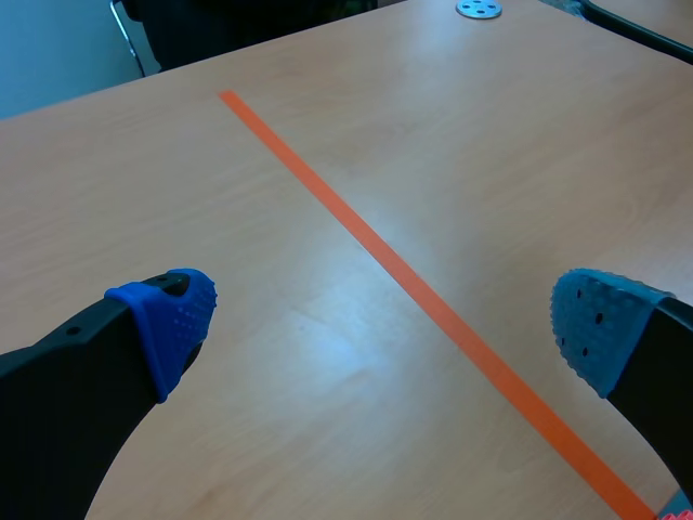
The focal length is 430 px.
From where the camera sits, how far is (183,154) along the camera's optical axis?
0.46m

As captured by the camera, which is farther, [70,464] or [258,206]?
[258,206]

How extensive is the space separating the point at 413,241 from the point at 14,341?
333 millimetres

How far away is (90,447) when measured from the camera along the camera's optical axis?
76 mm

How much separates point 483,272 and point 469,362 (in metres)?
0.09

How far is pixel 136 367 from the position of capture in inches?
3.46

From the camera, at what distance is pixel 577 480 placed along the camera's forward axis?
274mm

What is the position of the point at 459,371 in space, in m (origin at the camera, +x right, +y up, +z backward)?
(0.082, -0.077, -0.317)

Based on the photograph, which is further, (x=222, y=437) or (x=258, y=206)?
(x=258, y=206)

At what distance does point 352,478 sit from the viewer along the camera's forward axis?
10.74 inches

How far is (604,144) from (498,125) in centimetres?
12.0

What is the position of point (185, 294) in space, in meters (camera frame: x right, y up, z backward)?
(-0.038, -0.006, -0.099)

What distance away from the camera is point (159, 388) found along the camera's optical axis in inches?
3.70

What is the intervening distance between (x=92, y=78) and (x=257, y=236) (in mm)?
729

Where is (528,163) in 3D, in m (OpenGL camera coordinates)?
(0.194, 0.114, -0.459)

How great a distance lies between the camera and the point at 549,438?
11.40 inches

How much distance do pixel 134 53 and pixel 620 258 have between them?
92.1cm

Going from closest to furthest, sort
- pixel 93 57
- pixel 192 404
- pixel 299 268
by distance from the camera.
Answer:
1. pixel 192 404
2. pixel 299 268
3. pixel 93 57

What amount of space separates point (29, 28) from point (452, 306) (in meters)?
0.89

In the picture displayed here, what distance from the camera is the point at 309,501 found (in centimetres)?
26.5

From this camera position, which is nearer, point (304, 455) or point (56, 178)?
point (304, 455)

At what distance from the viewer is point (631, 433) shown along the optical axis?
292mm

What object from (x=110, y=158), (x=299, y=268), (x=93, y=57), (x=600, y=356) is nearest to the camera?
(x=600, y=356)
